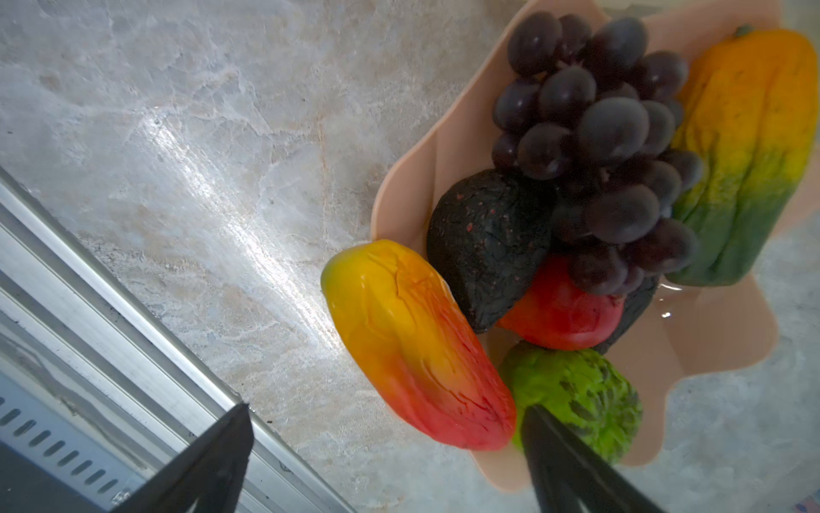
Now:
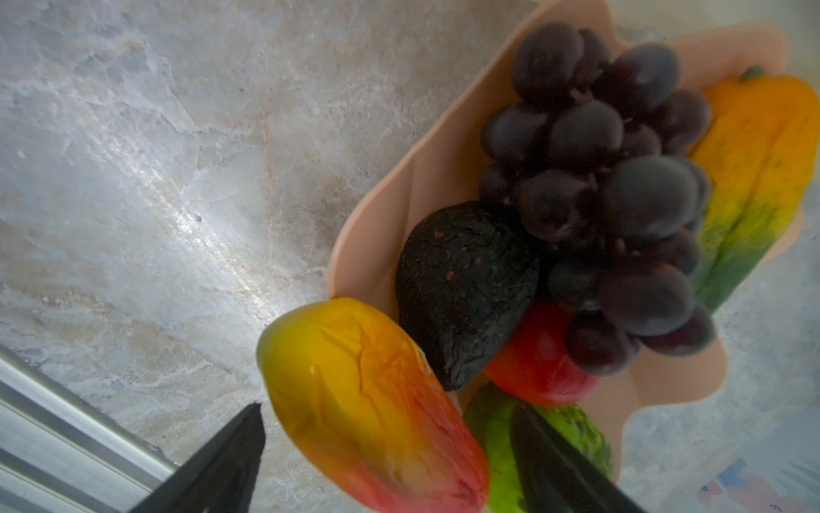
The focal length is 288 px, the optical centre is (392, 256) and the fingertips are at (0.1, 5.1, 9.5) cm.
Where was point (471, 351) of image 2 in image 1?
[492, 293]
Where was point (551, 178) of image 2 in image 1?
[539, 129]
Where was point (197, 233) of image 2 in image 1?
[271, 213]
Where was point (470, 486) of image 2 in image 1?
[495, 409]
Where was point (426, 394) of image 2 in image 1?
[451, 314]
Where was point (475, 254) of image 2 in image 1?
[490, 206]
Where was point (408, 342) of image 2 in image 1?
[434, 273]
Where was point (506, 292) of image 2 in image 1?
[518, 238]
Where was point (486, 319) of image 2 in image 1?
[501, 260]
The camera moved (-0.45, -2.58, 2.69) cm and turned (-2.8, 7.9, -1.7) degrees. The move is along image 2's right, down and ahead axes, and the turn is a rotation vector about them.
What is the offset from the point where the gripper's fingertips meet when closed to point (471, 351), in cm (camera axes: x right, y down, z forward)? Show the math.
Match in image 1: (492, 293)
Lens distortion: small
With the camera's turn undone = (492, 293) rotated by (2.8, -7.9, 1.7) degrees = (448, 280)
Shift in y = 280 - 351 = -71 px
Pixels from centre = 280 - 256 = 24 px
Depth = (focal length * move down - pixels from centre * move ahead) / shift = (288 * (-2.58) - 24 * 2.69) / (-71) = (-743.04 - 64.56) / (-71) = -807.6 / (-71) = 11.4 cm
Right of the camera ~ 3.2 cm
Down from the camera ~ 3.5 cm
Offset = (right, down, depth) - fingertips = (3.2, 3.5, 11.4) - (0.1, 5.1, 9.5) = (3.1, -1.6, 1.9) cm
Between the fingers? no
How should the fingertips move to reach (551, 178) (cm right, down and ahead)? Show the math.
Match in image 1: (539, 129)
Lens distortion: small, but non-square pixels can throw off triangulation
Depth by eye ~ 8.1 cm
Right of the camera = (x - centre x) * depth / focal length = (551 - 392) * 8.1 / 288 = 4.5 cm
Down from the camera = (y - centre y) * depth / focal length = (178 - 256) * 8.1 / 288 = -2.2 cm
Offset = (right, down, depth) - fingertips = (4.5, -2.2, 8.1) - (0.1, 5.1, 9.5) = (4.4, -7.3, -1.4) cm
Between the fingers? no
